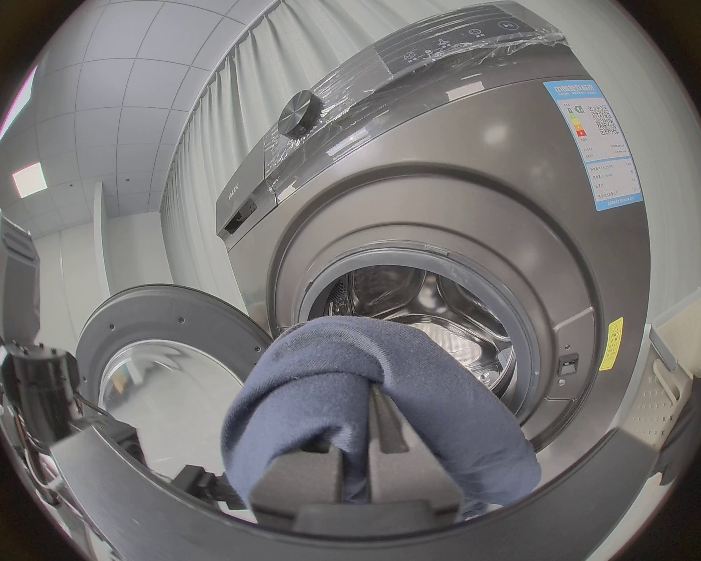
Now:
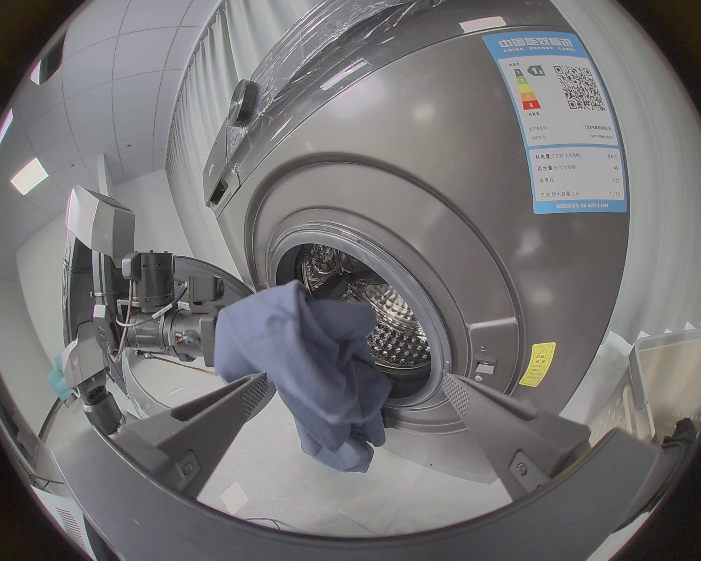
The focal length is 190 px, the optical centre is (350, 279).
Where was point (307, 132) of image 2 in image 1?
[391, 143]
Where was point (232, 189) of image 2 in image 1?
[262, 210]
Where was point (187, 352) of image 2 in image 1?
moved
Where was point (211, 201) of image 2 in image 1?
[227, 229]
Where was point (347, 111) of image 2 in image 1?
[441, 127]
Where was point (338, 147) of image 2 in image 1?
[430, 159]
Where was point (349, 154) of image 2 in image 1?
[442, 166]
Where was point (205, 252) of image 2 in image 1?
hidden
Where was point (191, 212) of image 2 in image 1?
[182, 255]
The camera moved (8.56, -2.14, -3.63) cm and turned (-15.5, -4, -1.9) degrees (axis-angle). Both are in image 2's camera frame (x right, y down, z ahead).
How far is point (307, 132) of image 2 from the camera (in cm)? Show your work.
Same point in image 1: (391, 143)
Lens distortion: too large to triangulate
Depth by eye ≈ 13.7 cm
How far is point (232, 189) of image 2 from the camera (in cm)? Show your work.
Same point in image 1: (262, 210)
Lens distortion: too large to triangulate
Depth by eye ≈ 25.8 cm
